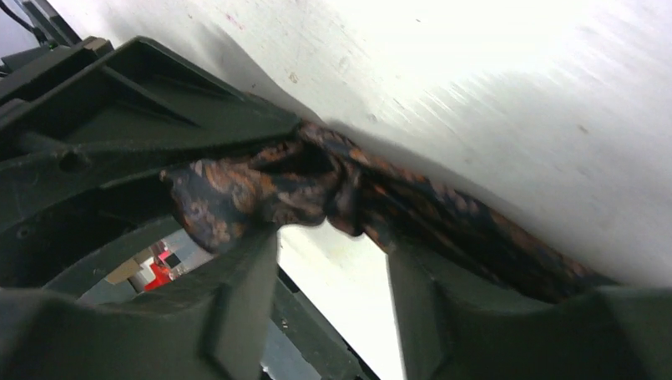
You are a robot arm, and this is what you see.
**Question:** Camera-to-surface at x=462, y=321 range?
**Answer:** about 0.066 m

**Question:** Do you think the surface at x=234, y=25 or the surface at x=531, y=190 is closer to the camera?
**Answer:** the surface at x=531, y=190

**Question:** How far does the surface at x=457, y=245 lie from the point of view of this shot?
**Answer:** about 0.127 m

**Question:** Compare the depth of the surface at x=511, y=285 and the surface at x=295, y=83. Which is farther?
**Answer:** the surface at x=295, y=83

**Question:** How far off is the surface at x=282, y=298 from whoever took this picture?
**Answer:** about 0.361 m

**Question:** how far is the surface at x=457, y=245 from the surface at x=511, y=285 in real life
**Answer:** about 0.021 m

